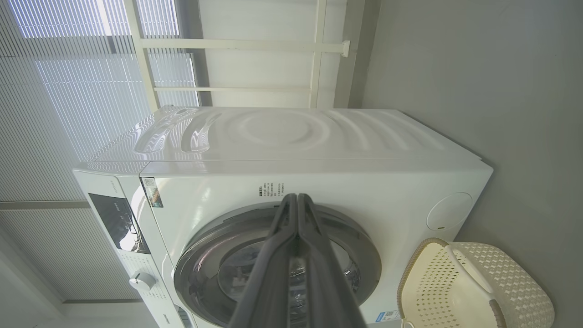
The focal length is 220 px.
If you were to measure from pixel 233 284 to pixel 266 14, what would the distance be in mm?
1170

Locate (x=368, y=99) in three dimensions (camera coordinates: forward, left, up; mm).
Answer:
(1112, -392, 411)

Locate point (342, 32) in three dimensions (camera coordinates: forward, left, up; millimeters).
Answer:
(1140, -271, 772)

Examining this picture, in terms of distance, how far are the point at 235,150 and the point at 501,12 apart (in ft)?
2.101

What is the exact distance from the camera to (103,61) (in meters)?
1.071

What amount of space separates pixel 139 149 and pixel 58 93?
1.170 metres

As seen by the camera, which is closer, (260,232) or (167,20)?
(260,232)

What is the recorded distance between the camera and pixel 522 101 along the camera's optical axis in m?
0.410

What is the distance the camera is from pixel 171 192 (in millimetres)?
410

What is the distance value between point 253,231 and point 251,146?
197 millimetres

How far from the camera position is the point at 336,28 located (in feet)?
3.694

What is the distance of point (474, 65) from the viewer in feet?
1.697

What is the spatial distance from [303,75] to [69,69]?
3.883ft

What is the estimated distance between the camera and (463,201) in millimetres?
462

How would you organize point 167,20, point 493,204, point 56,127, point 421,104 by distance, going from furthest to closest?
point 56,127
point 167,20
point 421,104
point 493,204

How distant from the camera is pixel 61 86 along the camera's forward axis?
1.108 m

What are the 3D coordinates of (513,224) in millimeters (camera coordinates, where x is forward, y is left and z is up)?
(433, -453, -86)

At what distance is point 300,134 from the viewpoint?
57.3cm

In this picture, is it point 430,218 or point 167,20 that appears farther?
point 167,20

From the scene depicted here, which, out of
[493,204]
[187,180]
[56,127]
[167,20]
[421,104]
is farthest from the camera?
[56,127]

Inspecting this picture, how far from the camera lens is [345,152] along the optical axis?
48.9 centimetres

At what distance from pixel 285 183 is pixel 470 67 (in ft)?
1.783

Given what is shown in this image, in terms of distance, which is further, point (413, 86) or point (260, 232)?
point (413, 86)
